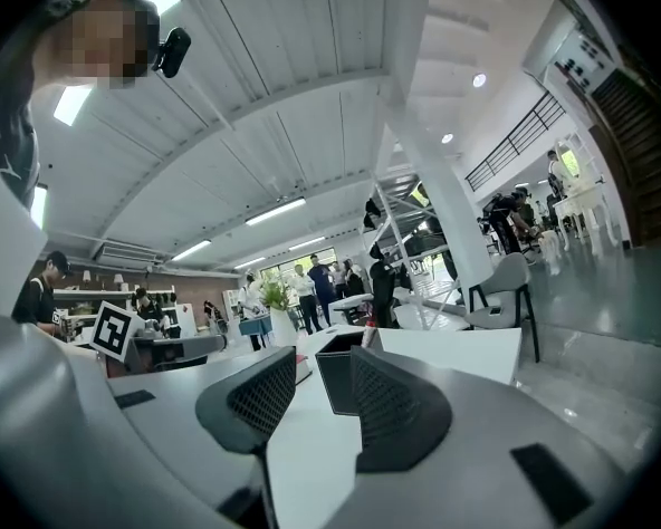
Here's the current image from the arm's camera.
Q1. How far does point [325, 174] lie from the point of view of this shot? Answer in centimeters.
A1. 282.0 cm from the camera.

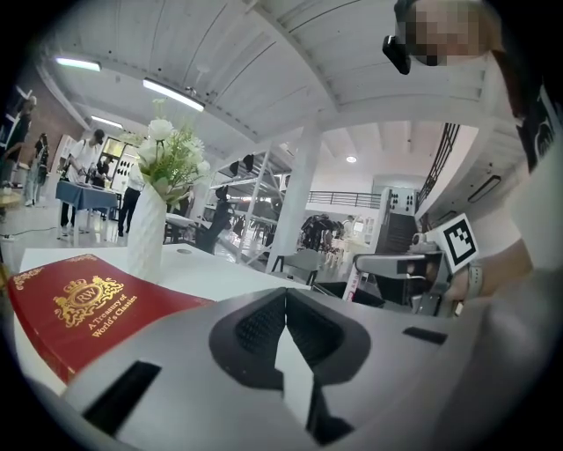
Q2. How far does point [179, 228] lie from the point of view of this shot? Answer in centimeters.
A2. 111.7 cm from the camera.

